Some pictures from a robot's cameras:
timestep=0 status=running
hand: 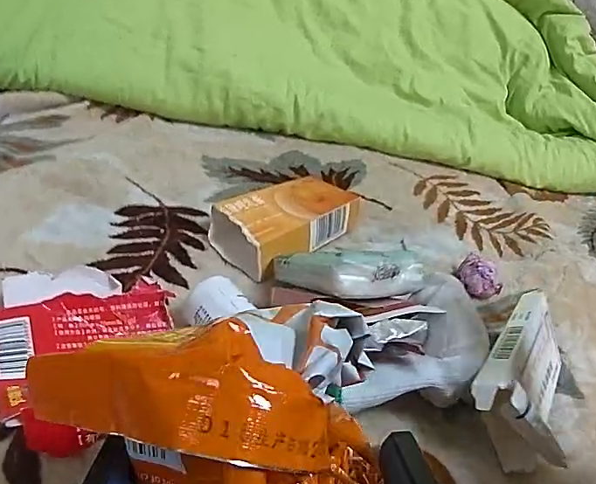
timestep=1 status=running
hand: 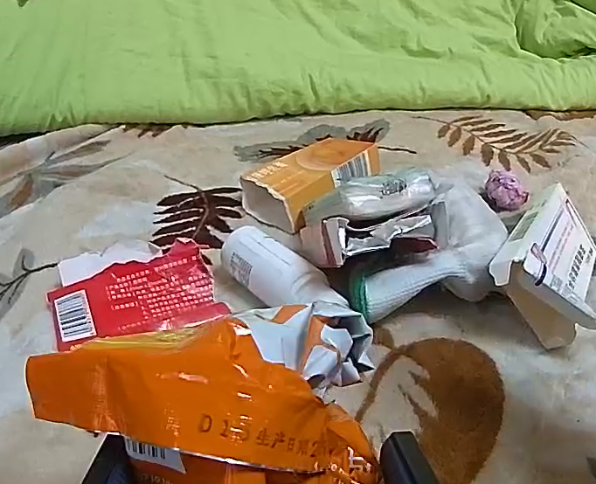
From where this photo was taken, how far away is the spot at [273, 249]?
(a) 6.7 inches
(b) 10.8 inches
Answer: (b)
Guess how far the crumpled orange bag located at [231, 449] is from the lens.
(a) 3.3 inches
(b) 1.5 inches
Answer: (a)
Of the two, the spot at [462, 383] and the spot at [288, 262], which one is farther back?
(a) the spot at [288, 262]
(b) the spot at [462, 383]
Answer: (a)
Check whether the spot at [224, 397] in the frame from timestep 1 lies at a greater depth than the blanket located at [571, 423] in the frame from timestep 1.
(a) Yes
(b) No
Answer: (b)
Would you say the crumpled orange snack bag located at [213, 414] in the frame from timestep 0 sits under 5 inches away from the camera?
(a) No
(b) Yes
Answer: (b)
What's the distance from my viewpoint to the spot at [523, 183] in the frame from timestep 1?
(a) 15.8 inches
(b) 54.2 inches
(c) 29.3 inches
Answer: (a)
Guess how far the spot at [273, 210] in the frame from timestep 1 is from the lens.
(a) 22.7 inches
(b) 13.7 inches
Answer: (b)
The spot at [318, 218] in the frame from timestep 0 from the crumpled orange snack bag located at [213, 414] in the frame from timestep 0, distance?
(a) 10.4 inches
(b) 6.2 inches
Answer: (a)
